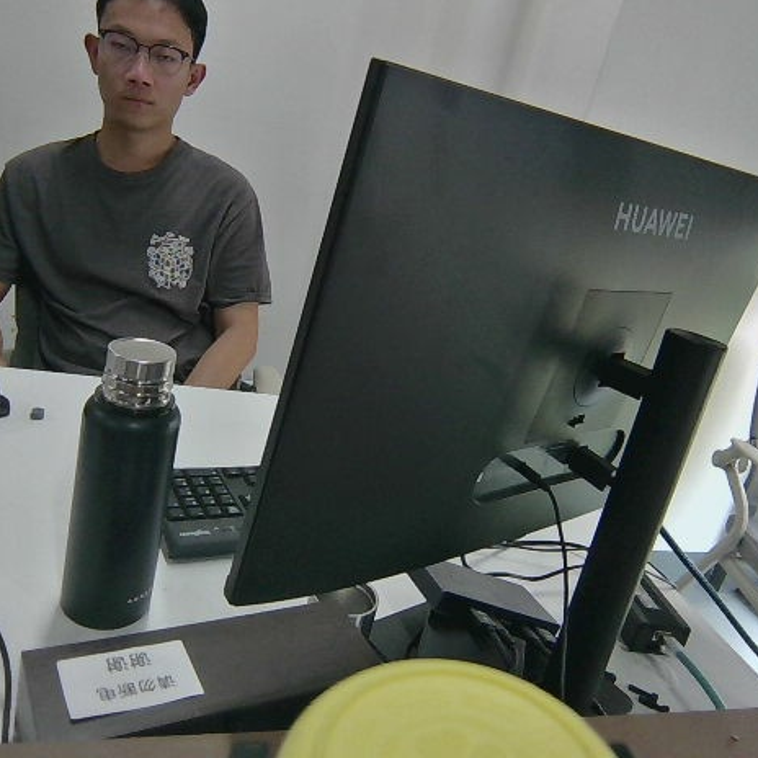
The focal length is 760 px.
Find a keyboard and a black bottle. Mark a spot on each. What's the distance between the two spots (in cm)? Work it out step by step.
Keyboard: at (208, 500), depth ~ 76.2 cm
Black bottle: at (131, 419), depth ~ 53.9 cm
Gap in the image plane ~ 9.9 cm
Depth gap = 76.2 - 53.9 = 22.3 cm
Total distance = sqrt(gap in the image plane**2 + depth gap**2) = sqrt(9.9**2 + 22.3**2) = 24.4 cm
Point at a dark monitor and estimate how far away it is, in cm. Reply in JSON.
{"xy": [510, 242], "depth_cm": 43.5}
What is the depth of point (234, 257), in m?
1.368
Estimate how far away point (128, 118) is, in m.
1.264
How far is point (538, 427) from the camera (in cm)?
54.5
